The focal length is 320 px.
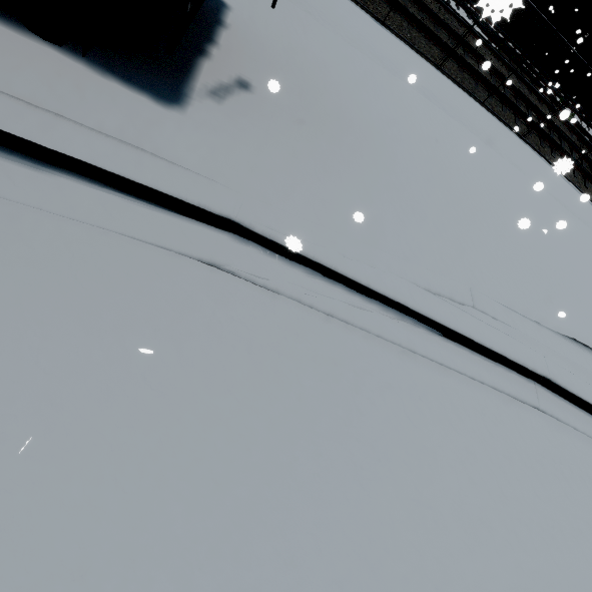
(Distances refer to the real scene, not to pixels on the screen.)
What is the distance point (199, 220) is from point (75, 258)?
107 cm

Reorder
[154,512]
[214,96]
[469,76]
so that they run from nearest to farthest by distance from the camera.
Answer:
[154,512] → [214,96] → [469,76]

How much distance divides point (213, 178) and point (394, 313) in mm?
2448

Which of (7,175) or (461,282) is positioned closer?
(7,175)

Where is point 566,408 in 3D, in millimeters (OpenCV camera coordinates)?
(4056, 1685, 4678)

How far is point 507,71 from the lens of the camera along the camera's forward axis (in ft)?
44.4

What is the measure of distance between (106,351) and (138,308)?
1.28 feet

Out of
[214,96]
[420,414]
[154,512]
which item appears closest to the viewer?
[154,512]

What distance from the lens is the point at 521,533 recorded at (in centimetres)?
331

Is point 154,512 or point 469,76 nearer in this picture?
point 154,512

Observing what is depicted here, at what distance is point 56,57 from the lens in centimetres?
287

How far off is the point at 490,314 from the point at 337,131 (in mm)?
3347

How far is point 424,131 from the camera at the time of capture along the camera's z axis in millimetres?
6168

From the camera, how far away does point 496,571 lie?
297 centimetres

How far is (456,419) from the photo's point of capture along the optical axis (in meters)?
3.61

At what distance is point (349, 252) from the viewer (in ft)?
11.6

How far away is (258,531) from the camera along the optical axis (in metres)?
2.23

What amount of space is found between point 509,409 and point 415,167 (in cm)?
389

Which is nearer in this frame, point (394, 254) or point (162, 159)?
point (162, 159)

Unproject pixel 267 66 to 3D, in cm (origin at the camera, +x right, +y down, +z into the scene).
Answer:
(-38, -317, 450)

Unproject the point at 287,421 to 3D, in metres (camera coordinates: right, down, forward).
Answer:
(-0.07, 1.06, 2.68)

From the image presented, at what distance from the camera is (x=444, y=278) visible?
419 centimetres

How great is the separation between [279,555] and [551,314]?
5.68 metres
